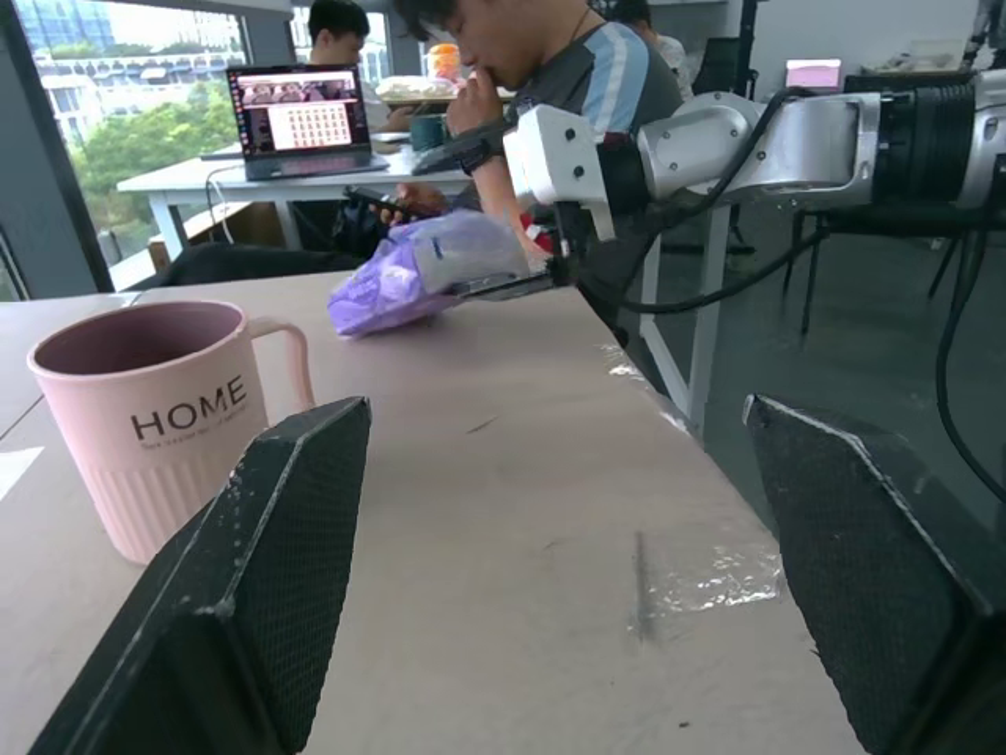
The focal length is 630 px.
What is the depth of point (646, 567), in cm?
26.0
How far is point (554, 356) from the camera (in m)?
0.442
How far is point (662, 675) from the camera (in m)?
0.216
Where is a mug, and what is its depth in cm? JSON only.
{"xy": [151, 386], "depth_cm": 22.6}
